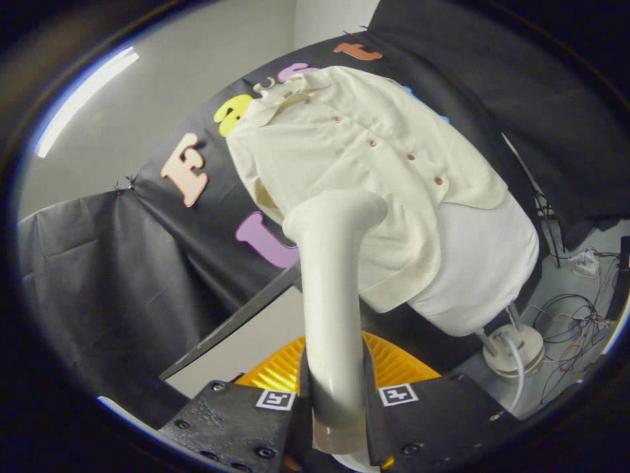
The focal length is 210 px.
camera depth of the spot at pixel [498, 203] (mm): 300
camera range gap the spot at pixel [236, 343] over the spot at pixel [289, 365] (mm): 168
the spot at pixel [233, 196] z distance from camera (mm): 788
